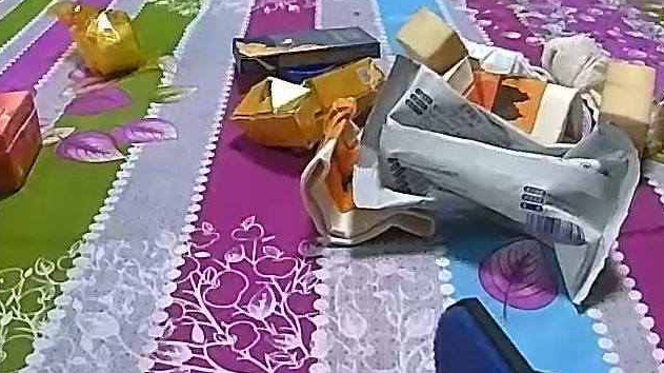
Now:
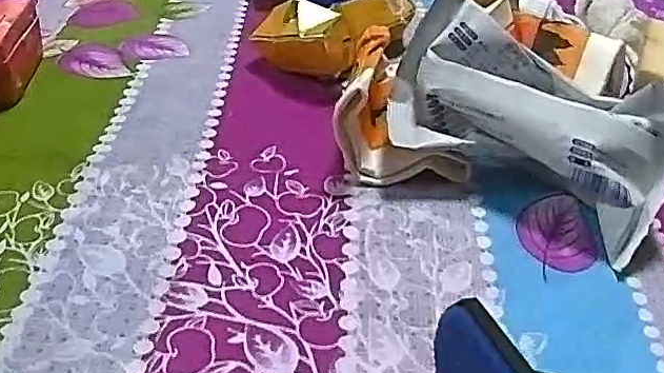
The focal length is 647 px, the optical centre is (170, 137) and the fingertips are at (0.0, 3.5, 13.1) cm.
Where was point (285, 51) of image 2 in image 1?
[262, 127]
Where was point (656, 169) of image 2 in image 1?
[609, 206]
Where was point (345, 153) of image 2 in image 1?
[314, 218]
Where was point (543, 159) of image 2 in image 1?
[498, 208]
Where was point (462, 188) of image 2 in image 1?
[427, 241]
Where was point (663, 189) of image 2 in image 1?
[616, 224]
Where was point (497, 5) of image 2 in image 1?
[457, 68]
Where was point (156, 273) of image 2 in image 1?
[145, 334]
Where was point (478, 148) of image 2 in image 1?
[439, 203]
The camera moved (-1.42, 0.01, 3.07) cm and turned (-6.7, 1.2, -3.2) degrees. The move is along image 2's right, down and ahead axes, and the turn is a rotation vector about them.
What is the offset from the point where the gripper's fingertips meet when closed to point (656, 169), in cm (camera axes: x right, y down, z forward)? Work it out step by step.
Match in image 1: (609, 206)
Lens distortion: too large to triangulate
Depth ≈ 21.0 cm
Right of the camera ≈ 19.9 cm
Down from the camera ≈ 1.3 cm
From the fingertips = (right, down, depth) - fingertips = (19.9, 1.3, 21.0) - (0.0, 3.5, 13.1) = (19.9, -2.2, 7.9) cm
Between the fingers? no
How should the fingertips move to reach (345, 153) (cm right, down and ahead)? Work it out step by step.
Match in image 1: (314, 218)
Lens distortion: small
Without the rotation = (314, 218) rotated by (6.7, -1.2, 3.2) degrees = (296, 149)
Disparity in x = 296 - 345 = -49 px
Pixels from centre = 296 - 170 = 126 px
Depth = (focal length * move right - pixels from centre * move ahead) / disparity = (647 * (-1.42) - 126 * 3.07) / (-49) = (-918.74 - 386.82) / (-49) = -1305.56 / (-49) = 26.6 cm
Right of the camera ≈ 7.4 cm
Down from the camera ≈ 0.7 cm
From the fingertips = (right, down, depth) - fingertips = (7.4, 0.7, 26.6) - (0.0, 3.5, 13.1) = (7.4, -2.8, 13.5) cm
Between the fingers? no
